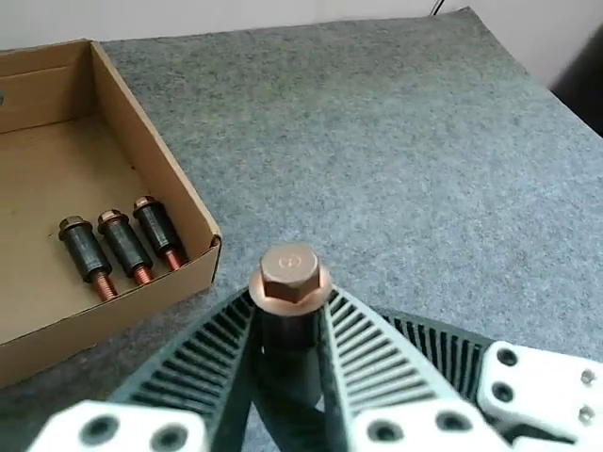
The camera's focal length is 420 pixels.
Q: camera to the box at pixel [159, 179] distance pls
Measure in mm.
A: 272
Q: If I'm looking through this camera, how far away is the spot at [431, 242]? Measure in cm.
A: 35.2
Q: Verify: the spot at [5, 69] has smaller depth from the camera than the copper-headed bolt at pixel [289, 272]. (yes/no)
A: No
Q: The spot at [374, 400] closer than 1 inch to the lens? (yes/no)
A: No
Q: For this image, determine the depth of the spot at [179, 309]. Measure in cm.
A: 26.7
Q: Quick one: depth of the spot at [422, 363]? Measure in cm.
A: 8.7
